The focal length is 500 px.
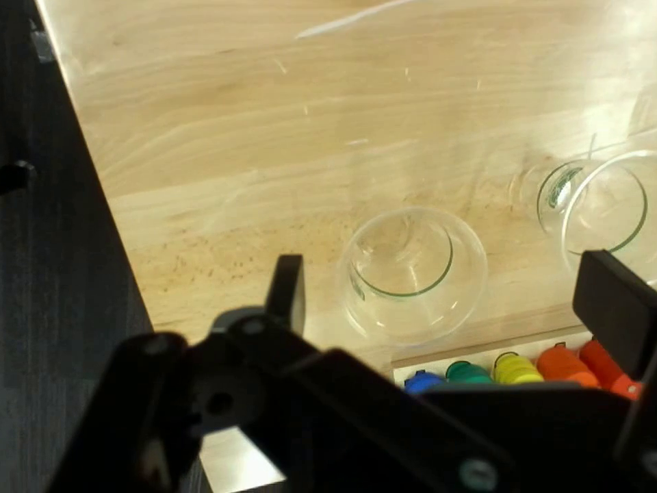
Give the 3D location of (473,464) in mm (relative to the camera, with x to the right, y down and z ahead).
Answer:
(20, 29, 66)

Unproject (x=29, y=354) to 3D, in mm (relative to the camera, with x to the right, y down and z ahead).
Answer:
(-738, 268, 1311)

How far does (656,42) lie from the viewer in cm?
35.7

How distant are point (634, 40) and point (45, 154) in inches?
46.35

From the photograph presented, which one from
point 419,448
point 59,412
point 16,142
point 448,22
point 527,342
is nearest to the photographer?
point 419,448

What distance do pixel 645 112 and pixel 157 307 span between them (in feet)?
1.34

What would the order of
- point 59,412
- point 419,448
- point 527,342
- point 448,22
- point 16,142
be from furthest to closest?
point 59,412, point 16,142, point 527,342, point 448,22, point 419,448

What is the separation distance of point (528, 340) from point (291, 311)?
346 mm

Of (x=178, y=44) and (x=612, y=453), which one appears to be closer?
(x=612, y=453)

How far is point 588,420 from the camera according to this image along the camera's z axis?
8.3cm

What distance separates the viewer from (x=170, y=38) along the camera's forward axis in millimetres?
353

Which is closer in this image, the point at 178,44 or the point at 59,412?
the point at 178,44

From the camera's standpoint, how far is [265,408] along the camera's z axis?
0.381 feet

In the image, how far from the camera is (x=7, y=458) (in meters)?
1.39

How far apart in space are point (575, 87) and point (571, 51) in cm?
2.6

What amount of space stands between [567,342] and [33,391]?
135.8 centimetres

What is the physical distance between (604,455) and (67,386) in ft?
4.88

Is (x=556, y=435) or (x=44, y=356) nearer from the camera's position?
(x=556, y=435)

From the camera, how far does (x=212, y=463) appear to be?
447 mm

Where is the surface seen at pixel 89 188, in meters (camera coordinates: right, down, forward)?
(-0.542, -0.132, 1.195)

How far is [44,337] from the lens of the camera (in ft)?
4.27

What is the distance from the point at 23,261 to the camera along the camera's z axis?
4.072 ft

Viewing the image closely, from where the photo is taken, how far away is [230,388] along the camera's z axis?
11.3cm
